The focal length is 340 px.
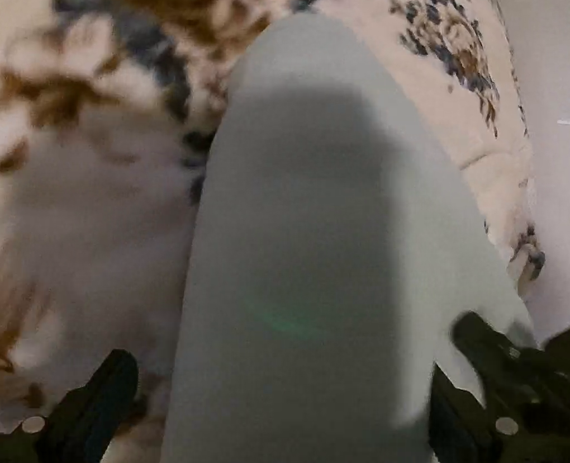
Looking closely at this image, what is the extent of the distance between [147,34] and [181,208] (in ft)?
0.247

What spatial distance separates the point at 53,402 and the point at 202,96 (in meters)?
0.131

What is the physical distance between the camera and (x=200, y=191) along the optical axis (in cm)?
12.8

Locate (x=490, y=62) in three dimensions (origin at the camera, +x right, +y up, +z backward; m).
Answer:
(0.273, 0.226, -0.354)

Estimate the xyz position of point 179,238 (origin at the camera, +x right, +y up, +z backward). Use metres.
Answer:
(-0.039, -0.002, -0.123)

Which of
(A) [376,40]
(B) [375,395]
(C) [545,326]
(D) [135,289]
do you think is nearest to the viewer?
(B) [375,395]

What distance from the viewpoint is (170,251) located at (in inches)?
4.73

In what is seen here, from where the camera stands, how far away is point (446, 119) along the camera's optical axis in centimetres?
24.8

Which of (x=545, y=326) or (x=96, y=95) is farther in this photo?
(x=545, y=326)

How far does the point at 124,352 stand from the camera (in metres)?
0.090

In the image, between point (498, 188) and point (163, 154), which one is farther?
point (498, 188)

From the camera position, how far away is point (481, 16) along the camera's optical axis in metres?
0.370

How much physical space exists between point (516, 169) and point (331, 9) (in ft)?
1.087

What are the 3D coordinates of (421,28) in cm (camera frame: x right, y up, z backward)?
(11.9, 17.7, -24.4)

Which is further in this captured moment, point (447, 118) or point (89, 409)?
point (447, 118)

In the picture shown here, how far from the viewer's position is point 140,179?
0.377 feet

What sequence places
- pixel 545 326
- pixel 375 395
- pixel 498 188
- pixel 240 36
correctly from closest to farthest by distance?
1. pixel 375 395
2. pixel 240 36
3. pixel 498 188
4. pixel 545 326

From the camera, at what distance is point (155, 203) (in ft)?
0.388

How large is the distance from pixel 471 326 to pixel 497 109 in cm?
29.7

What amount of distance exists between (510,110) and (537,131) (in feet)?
0.697

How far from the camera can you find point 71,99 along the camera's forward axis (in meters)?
0.100

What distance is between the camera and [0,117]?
8.4cm

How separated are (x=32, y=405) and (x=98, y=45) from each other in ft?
0.448
